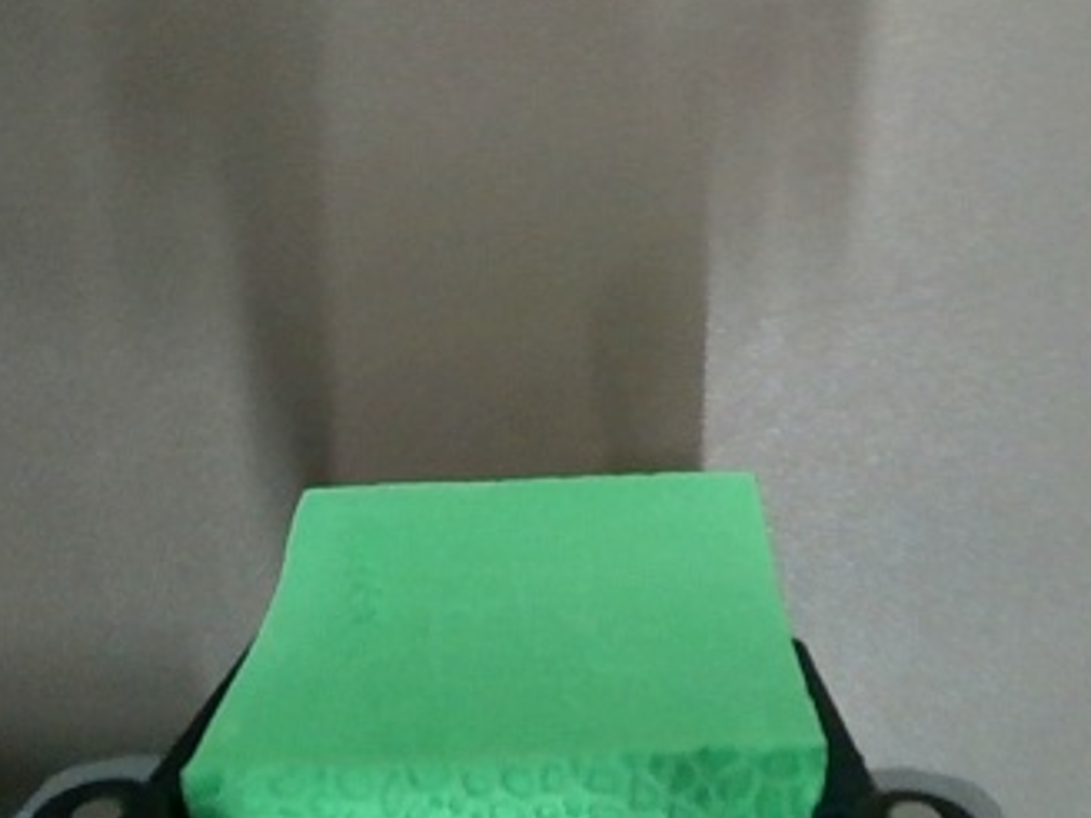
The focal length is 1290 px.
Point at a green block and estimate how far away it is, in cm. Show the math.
Pixel: (503, 783)
Opposite edges: (197, 758), (823, 758)
Size in pixels = 823 - 197 = 626 px
True size: about 5.7 cm
Distance from the camera = focal length * true size / size in pixels = 1290 * 5.7 / 626 = 11.7 cm
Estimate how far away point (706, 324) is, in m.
0.194
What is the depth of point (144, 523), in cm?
20.2
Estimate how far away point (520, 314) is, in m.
0.192
